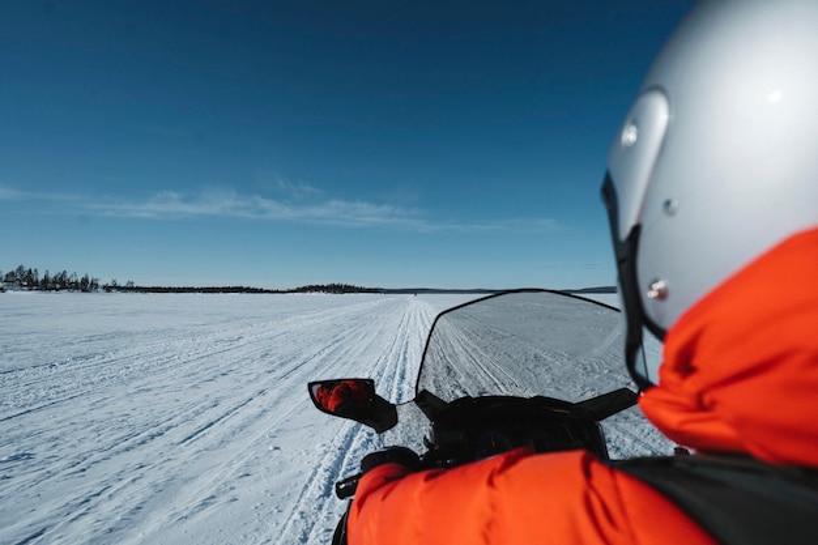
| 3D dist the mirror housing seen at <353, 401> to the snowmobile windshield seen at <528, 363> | 45 centimetres |
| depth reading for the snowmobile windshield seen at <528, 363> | 129 centimetres |
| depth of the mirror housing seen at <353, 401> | 110 centimetres |
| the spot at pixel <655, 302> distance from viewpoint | 65 centimetres |
